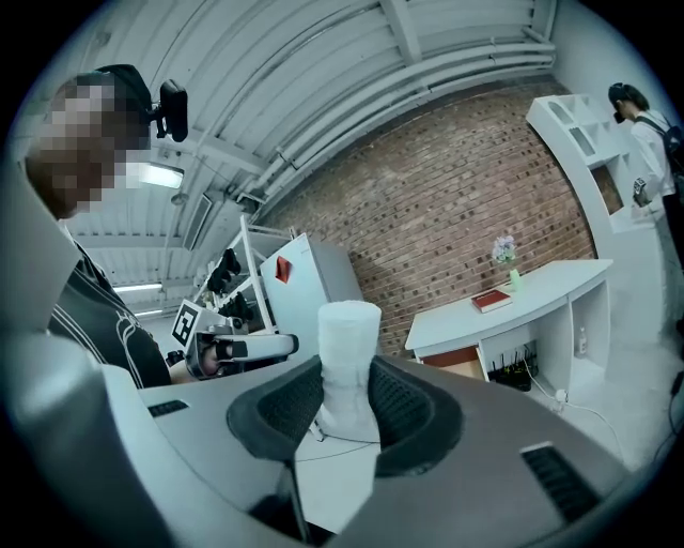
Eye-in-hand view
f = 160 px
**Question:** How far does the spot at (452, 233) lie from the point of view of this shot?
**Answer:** 118 cm

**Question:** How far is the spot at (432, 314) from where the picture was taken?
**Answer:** 116 cm

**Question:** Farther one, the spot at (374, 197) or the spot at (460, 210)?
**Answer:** the spot at (374, 197)

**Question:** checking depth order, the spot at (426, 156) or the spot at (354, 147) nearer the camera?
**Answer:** the spot at (426, 156)

